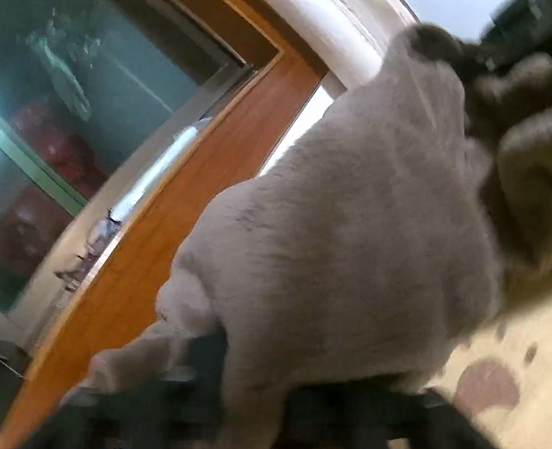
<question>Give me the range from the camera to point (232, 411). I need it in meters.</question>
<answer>0.067</answer>
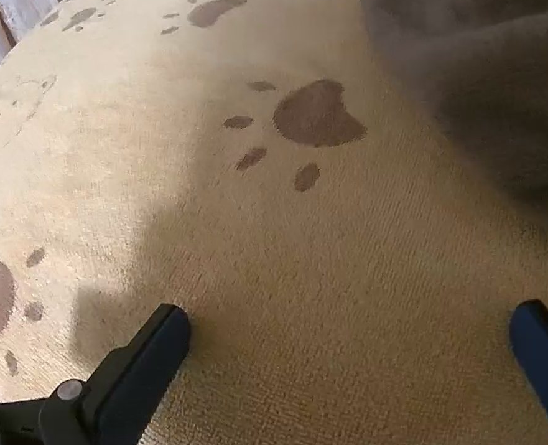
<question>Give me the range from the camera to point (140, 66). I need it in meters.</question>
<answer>0.210</answer>
